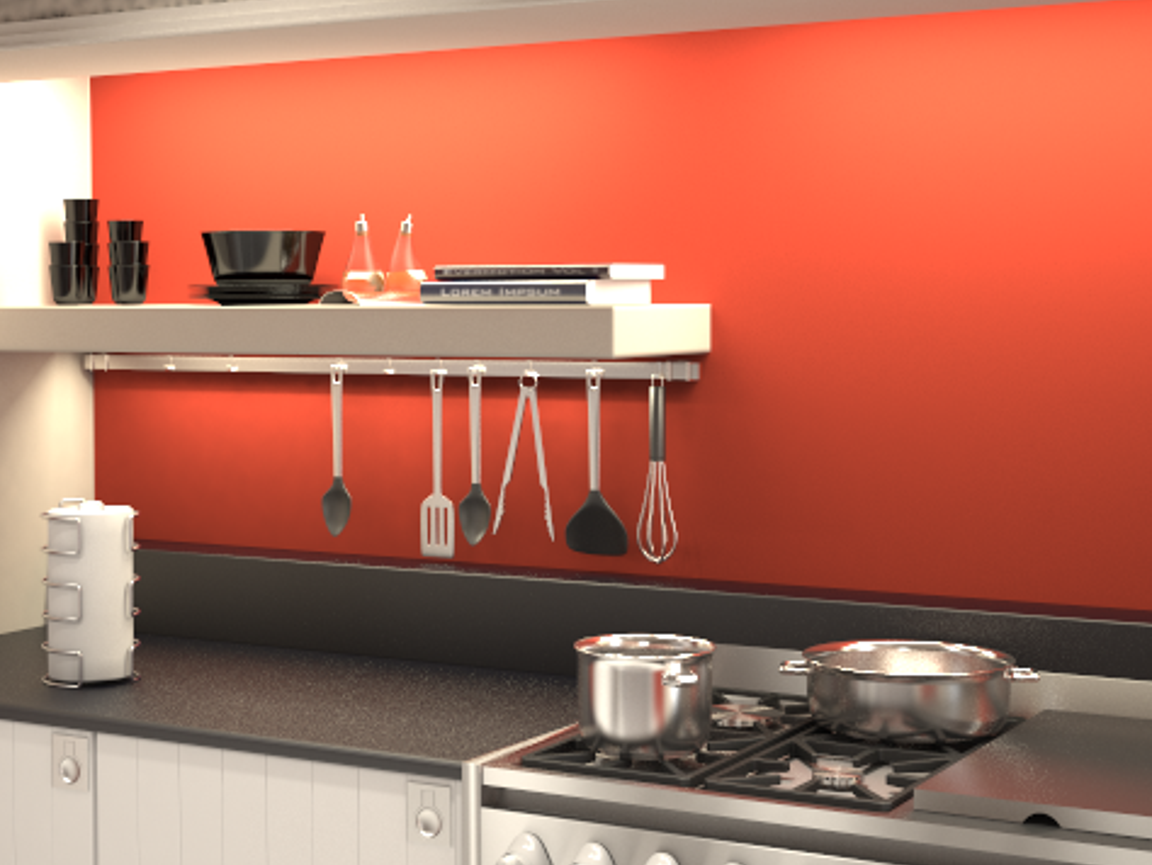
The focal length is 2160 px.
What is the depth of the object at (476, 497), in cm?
389.3
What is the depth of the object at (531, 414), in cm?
384.3
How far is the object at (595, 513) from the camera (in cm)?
378.5
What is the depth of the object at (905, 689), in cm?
319.9
